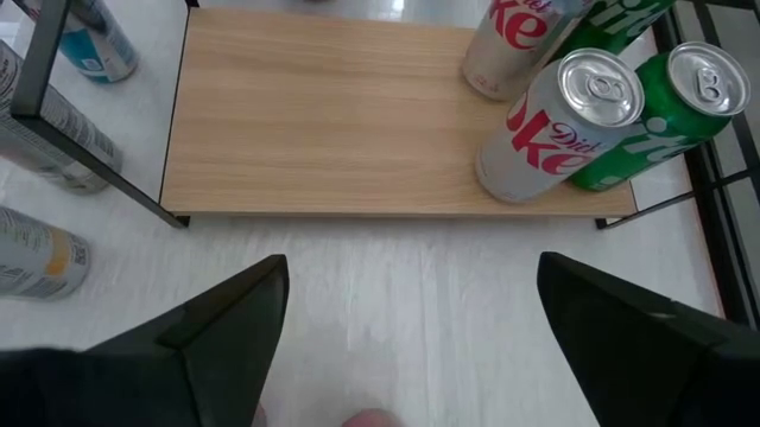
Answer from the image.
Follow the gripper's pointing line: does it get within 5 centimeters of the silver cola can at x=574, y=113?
No

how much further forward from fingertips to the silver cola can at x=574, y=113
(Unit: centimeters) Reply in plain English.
In the gripper's forward direction, the gap from the tips to the silver cola can at x=574, y=113 measures 12.7 centimeters.

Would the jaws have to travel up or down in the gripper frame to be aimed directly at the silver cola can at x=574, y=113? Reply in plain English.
In gripper coordinates, the vertical direction toward the silver cola can at x=574, y=113 is up.

